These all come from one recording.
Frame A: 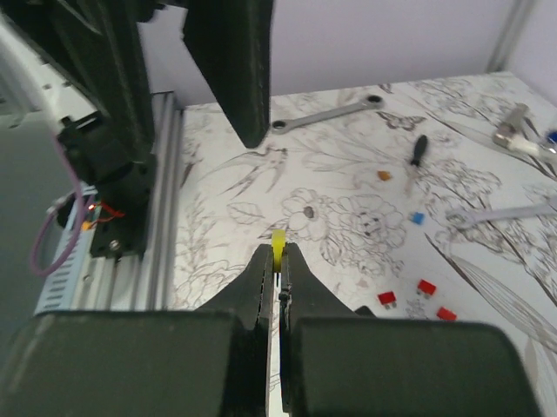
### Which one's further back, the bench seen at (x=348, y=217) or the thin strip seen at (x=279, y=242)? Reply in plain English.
I think the bench.

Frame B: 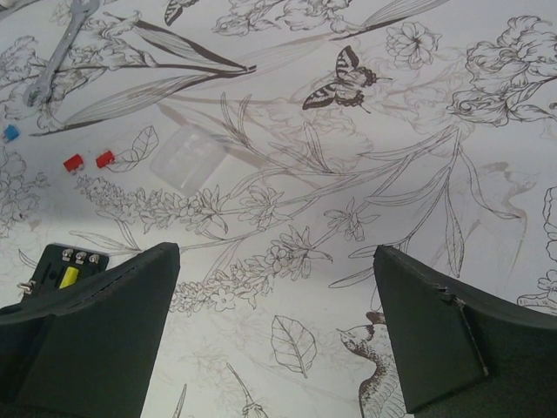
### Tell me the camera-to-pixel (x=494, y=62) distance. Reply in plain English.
Close to 32.7 cm.

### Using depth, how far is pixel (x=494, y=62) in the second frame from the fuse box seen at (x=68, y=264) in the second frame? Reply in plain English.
44.4 cm or so.

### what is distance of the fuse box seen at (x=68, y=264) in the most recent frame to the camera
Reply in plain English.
Roughly 30.8 cm from the viewpoint.

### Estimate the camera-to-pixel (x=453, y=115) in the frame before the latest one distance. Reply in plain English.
63.9 cm or so.

